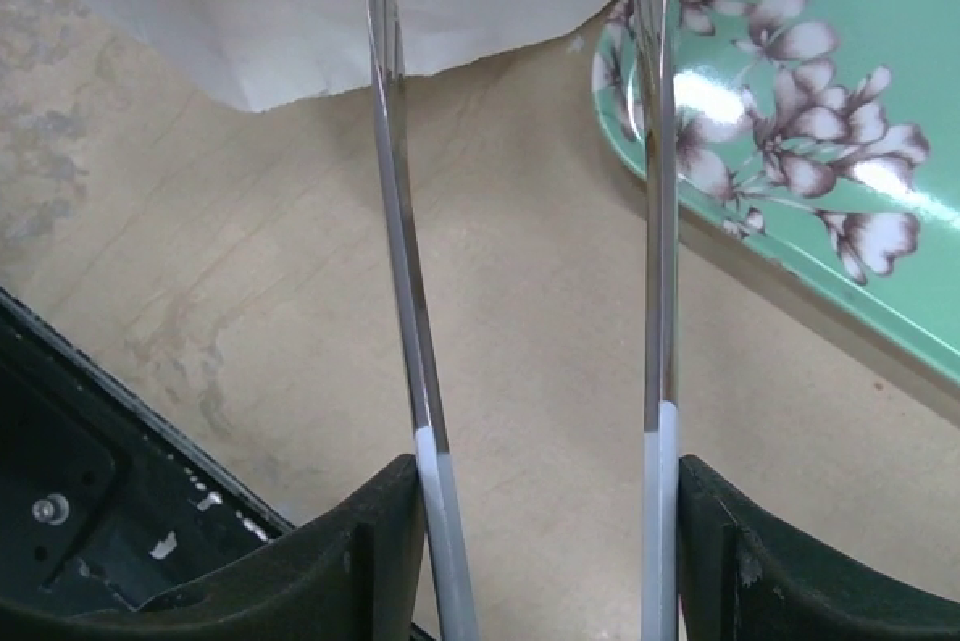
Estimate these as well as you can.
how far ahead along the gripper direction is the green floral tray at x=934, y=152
Approx. 0.138 m
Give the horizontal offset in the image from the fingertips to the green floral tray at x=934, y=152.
0.135 m right
